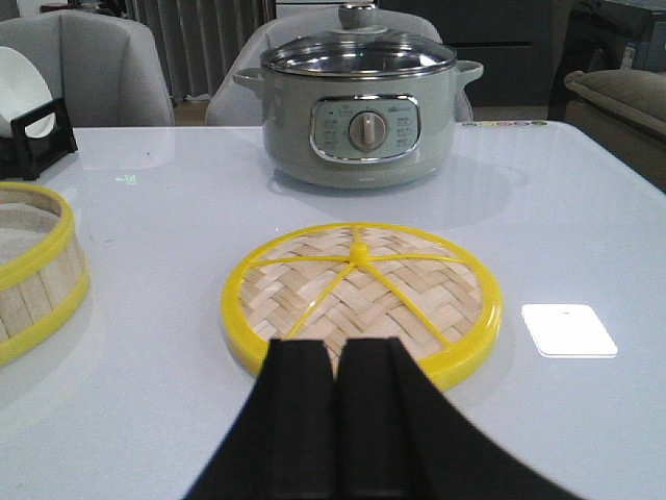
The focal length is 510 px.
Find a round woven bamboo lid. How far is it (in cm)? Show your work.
Pixel: (334, 283)
Endpoints: (224, 289), (499, 314)
Apparent size = sqrt((499 - 224)^2 + (314 - 289)^2) = 276 px
Physical size: about 21.3 cm
Distance from the camera = focal length * physical size / apparent size = 510 * 21.3 / 276 = 39.4 cm
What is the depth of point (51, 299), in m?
0.394
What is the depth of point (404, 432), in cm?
8.3
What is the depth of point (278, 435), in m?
0.081
